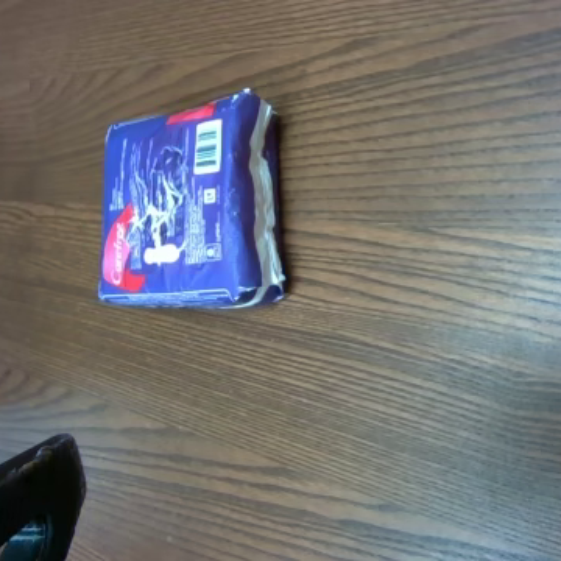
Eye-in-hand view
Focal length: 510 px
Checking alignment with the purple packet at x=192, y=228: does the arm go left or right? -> left
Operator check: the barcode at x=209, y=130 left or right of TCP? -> left
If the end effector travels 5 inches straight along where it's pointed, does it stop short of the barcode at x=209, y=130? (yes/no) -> yes
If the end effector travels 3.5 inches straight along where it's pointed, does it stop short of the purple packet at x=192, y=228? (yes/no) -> yes
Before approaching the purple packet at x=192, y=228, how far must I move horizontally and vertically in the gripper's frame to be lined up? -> 3.2 inches left / 1.1 inches down
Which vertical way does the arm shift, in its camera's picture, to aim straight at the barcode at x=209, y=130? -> up
